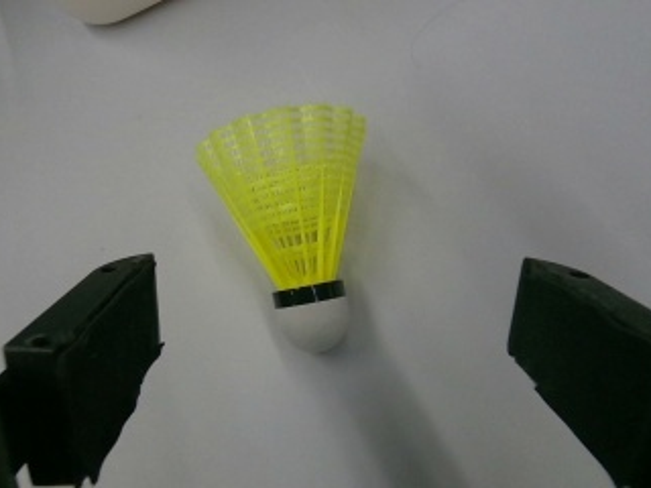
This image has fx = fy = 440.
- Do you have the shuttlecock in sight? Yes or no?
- Yes
